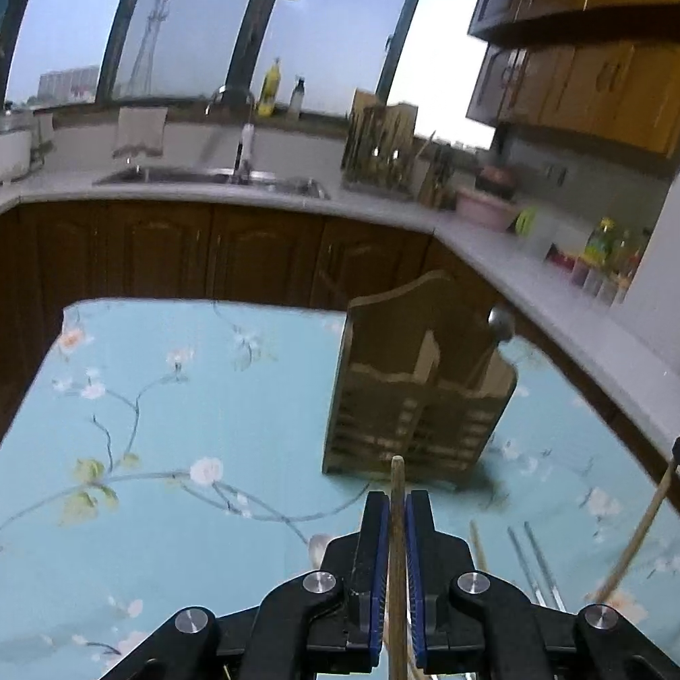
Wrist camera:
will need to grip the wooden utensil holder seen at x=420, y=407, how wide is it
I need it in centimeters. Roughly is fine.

Approximately 15 cm

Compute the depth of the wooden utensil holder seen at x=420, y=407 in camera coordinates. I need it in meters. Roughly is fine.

Approximately 0.34 m

